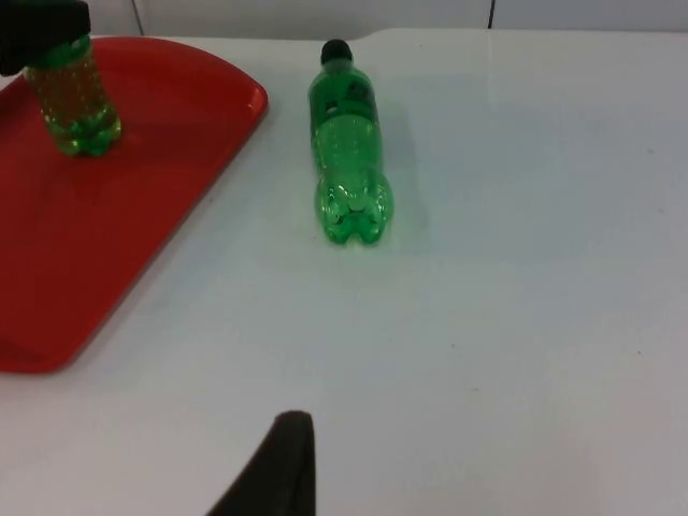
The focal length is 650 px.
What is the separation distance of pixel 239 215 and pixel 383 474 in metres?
0.25

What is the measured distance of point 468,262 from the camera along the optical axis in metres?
0.50

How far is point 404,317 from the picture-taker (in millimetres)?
466

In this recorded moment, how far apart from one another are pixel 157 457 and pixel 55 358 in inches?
4.22

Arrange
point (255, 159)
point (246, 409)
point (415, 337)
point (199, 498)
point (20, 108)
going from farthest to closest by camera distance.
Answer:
point (20, 108) → point (255, 159) → point (415, 337) → point (246, 409) → point (199, 498)

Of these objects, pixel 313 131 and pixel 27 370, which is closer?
pixel 27 370

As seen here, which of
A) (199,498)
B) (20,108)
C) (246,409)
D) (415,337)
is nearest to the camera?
(199,498)

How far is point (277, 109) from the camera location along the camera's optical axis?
2.078 ft

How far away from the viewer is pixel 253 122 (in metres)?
0.61

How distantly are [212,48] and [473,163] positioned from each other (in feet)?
1.06

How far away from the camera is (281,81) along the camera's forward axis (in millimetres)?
664

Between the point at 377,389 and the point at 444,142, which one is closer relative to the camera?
the point at 377,389

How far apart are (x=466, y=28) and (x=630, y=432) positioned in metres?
0.48

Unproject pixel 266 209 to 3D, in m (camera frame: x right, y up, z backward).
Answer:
(-0.064, 0.056, -0.544)

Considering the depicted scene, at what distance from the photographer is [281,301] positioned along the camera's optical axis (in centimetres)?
48.0

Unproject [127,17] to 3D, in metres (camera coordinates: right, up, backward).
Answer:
(-0.242, 0.292, -0.745)

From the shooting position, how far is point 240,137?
594 millimetres

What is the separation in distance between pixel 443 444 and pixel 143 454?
18.5 centimetres

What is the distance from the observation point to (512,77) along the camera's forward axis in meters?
0.65

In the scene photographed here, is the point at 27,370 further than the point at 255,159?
No

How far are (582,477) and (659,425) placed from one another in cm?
6.3

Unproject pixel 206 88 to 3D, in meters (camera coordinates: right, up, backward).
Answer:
(-0.133, 0.184, -0.645)

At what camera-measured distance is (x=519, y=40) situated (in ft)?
2.27
